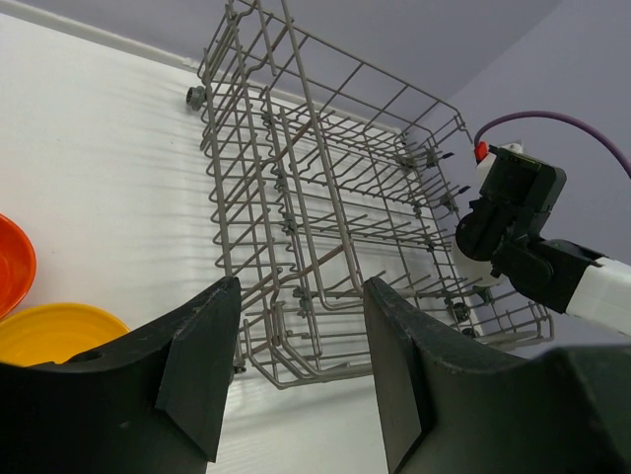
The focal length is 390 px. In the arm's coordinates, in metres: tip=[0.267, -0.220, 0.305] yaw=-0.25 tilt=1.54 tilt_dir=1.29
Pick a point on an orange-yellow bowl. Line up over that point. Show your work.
Orange-yellow bowl: pixel (49, 333)
Spot straight below the gripper: (126, 422)
Gap right in the image: about -0.082 m
Gap up in the image: about 0.050 m
Image right, in the arm's axes = (cos(yaw), sin(yaw)) = (cos(-0.25), sin(-0.25)) = (0.969, -0.247)
Image up, in the arm's axes = (-sin(yaw), cos(yaw)) = (0.247, 0.969)
Move = gap right * image right + gap up * image up = -0.082 * (0.969, -0.247) + 0.050 * (0.247, 0.969) = (-0.067, 0.069) m
Target = tip + move = (0.267, -0.220) + (-0.067, 0.069) = (0.200, -0.151) m
Distance to move = sqrt((-0.067)^2 + 0.069^2) = 0.096 m
Lined up before the move (within 0.02 m)? 0.096 >= 0.02, so no
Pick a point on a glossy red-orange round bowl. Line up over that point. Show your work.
Glossy red-orange round bowl: pixel (16, 249)
Spot straight below the gripper: (126, 422)
Gap right in the image: about -0.128 m
Gap up in the image: about 0.110 m
Image right, in the arm's axes = (cos(yaw), sin(yaw)) = (cos(-0.25), sin(-0.25)) = (0.969, -0.247)
Image up, in the arm's axes = (-sin(yaw), cos(yaw)) = (0.247, 0.969)
Move = gap right * image right + gap up * image up = -0.128 * (0.969, -0.247) + 0.110 * (0.247, 0.969) = (-0.097, 0.138) m
Target = tip + move = (0.267, -0.220) + (-0.097, 0.138) = (0.170, -0.082) m
Distance to move = sqrt((-0.097)^2 + 0.138^2) = 0.169 m
Lined up before the move (within 0.02 m)? 0.169 >= 0.02, so no
